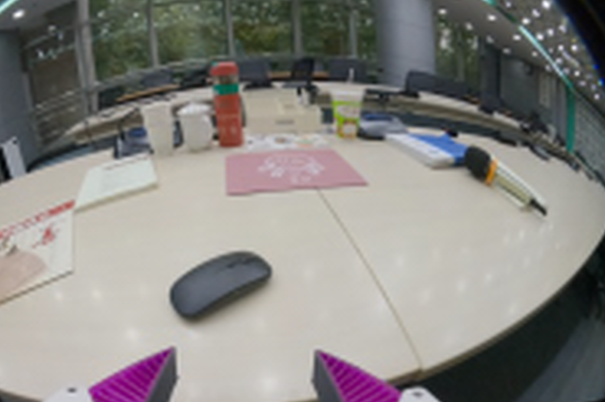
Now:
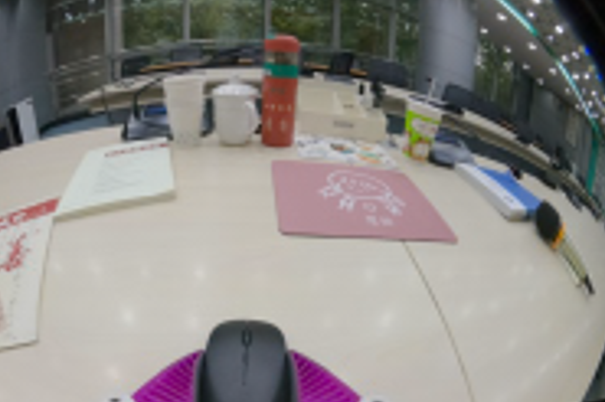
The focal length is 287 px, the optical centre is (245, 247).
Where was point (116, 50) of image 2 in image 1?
[90, 83]
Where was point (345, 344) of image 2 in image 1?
[264, 242]
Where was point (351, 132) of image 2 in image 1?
[292, 127]
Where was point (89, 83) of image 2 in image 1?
[68, 118]
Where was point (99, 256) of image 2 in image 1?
[111, 224]
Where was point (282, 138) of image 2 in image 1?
[234, 140]
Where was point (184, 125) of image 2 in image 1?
[160, 141]
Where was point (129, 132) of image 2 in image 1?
[119, 152]
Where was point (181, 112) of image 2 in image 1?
[157, 132]
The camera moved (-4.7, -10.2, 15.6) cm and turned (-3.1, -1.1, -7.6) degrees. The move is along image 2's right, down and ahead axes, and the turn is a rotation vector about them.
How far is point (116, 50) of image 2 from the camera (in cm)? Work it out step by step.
In image 1: (90, 83)
Lens distortion: too large to triangulate
Depth by eye ≈ 375.9 cm
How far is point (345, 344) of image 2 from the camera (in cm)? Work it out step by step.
In image 1: (264, 242)
Lens distortion: too large to triangulate
Depth by eye ≈ 21.2 cm
